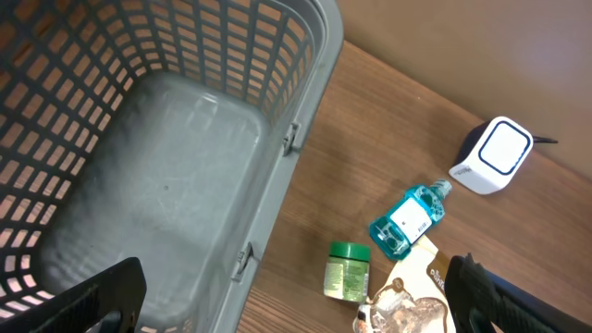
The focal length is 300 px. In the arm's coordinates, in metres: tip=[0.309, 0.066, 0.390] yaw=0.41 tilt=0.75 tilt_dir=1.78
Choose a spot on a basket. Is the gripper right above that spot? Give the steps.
Basket: pixel (149, 176)
Where the gripper would land: (250, 256)
Error right in the picture ≈ -0.167 m
Error up in the picture ≈ 0.120 m
Picture right, in the arm's axes = (cos(yaw), sin(yaw)) = (cos(0.41), sin(0.41)) = (0.917, 0.399)
Picture up, in the arm's axes = (-sin(yaw), cos(yaw)) = (-0.399, 0.917)
Move = error right × picture right + error up × picture up = -0.167 × (0.917, 0.399) + 0.120 × (-0.399, 0.917) = (-0.201, 0.043) m
Target = tip + move = (0.309, 0.066) + (-0.201, 0.043) = (0.108, 0.109) m
Length of the move = √((-0.201)² + 0.043²) = 0.206 m
Lined up (within 0.02 m)? 0.206 ≥ 0.02, so no
